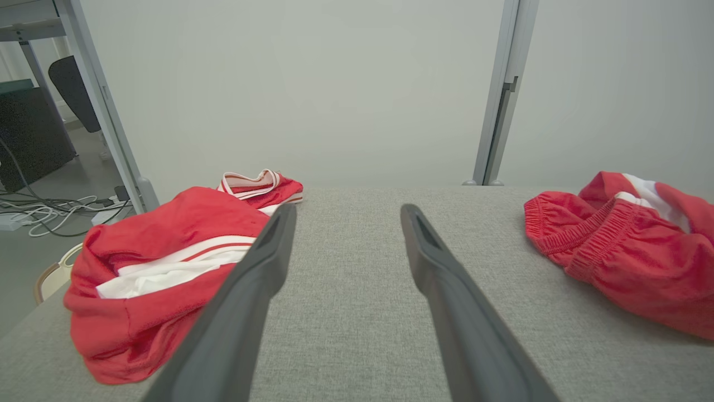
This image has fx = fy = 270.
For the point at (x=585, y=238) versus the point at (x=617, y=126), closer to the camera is the point at (x=585, y=238).
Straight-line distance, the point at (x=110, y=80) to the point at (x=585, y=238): 101.5 centimeters.
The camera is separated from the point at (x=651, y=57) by 56.5 centimeters.
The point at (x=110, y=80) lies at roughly 68.1 centimeters from the camera.
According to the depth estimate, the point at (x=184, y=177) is 80.2 centimeters from the camera.
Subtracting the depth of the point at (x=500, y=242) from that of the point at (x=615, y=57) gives 27.7 centimeters.
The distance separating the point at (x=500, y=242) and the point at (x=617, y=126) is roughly 63.0 centimeters.
